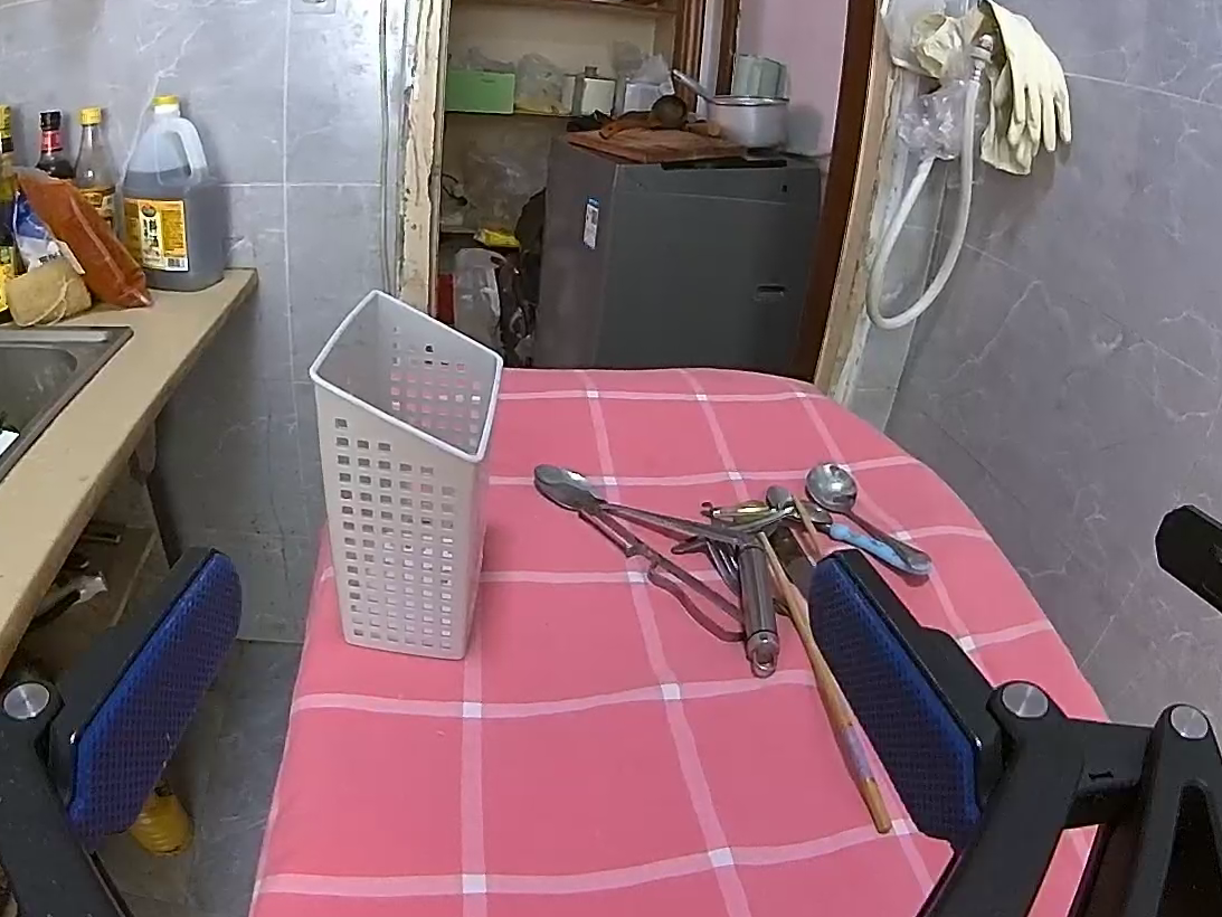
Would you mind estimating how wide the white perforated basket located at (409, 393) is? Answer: 3.0 in
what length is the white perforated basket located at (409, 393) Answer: 7.5 in
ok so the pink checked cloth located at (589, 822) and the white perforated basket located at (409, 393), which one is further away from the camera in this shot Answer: the white perforated basket
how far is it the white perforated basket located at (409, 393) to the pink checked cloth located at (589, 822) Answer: 10.2 in
